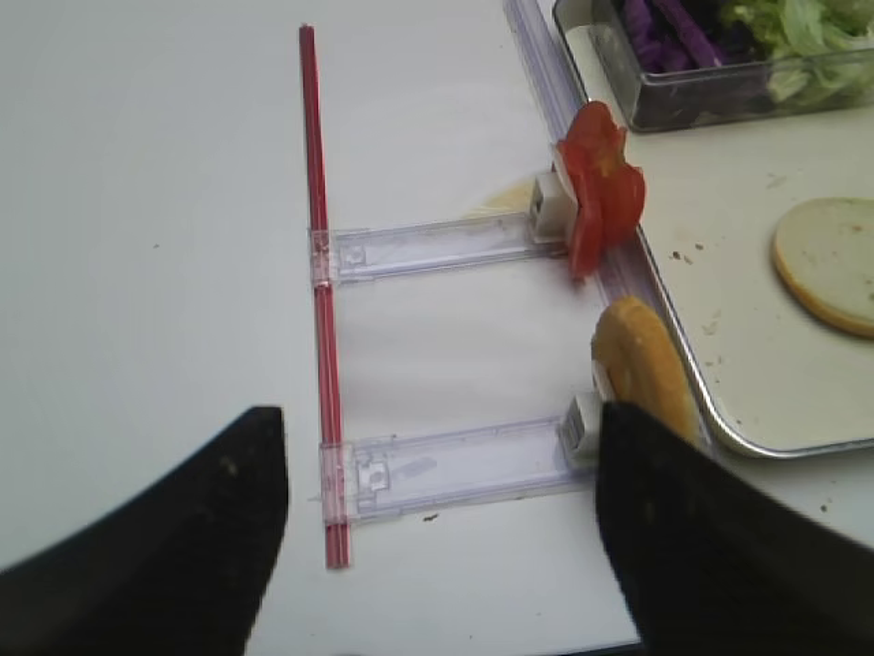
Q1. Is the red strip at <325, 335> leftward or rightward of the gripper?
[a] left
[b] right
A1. [a] left

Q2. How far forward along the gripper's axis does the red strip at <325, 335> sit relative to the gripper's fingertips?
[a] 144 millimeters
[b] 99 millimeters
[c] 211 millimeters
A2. [c] 211 millimeters

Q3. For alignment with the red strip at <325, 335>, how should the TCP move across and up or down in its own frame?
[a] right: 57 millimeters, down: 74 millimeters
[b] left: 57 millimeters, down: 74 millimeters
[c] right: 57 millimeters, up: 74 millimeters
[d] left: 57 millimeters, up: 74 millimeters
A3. [b] left: 57 millimeters, down: 74 millimeters

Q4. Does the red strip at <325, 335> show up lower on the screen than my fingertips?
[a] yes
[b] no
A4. [b] no

